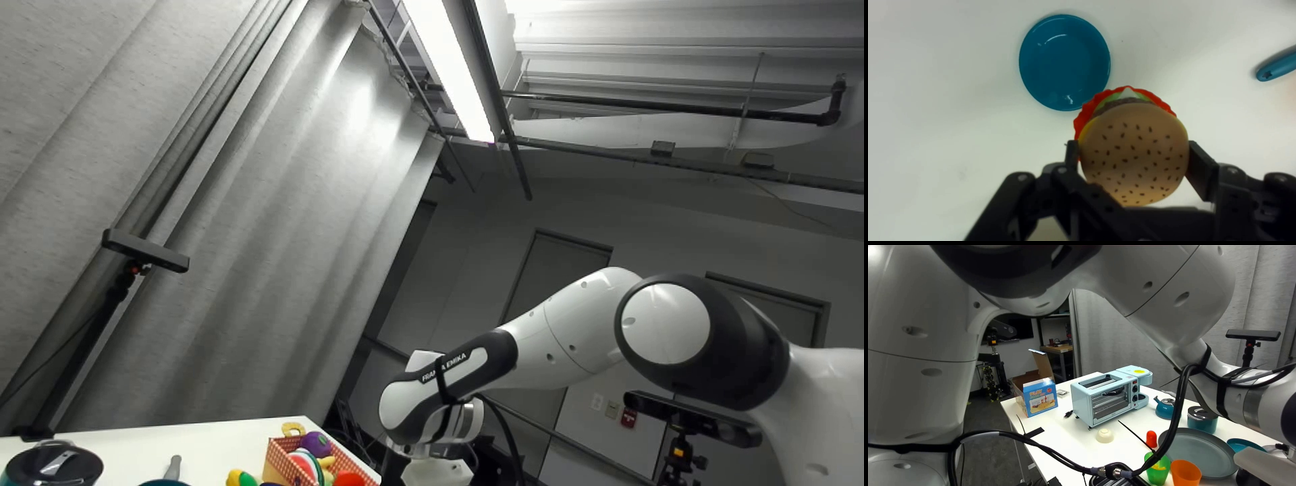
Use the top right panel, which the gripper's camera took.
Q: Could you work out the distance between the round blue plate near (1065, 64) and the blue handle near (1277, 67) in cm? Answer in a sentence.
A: As the crow flies, the round blue plate near (1065, 64) to the blue handle near (1277, 67) is 20.6 centimetres.
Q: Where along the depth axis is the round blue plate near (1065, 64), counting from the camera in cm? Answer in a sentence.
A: The distance between the lens and the round blue plate near (1065, 64) is 26.3 centimetres.
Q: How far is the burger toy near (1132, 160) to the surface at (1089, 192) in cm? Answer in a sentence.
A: From the burger toy near (1132, 160) to the surface at (1089, 192) it is 4.8 centimetres.
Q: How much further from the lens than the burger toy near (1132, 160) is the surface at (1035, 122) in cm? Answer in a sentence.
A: The surface at (1035, 122) is more remote from the camera than the burger toy near (1132, 160) by 15.3 centimetres.
